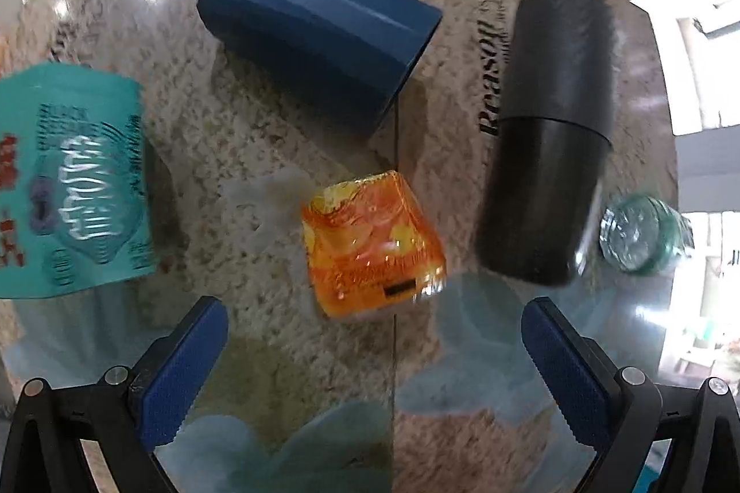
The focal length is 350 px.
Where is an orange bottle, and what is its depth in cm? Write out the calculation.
Location: (374, 246)
Opposite edges: (351, 181), (388, 305)
Apparent size = √((388 - 351)² + (305 - 181)²) = 129 px
Actual size ≈ 6.7 cm
Distance = focal length · actual size / apparent size = 350 · 6.7 / 129 = 18.2 cm
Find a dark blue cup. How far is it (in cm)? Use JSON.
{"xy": [319, 39], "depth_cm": 17.5}
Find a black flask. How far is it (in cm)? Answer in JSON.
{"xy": [551, 140], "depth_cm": 19.1}
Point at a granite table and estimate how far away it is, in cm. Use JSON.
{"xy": [285, 140], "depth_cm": 23.7}
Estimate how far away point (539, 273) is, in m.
0.191
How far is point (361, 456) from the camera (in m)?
0.245
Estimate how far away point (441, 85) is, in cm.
26.4
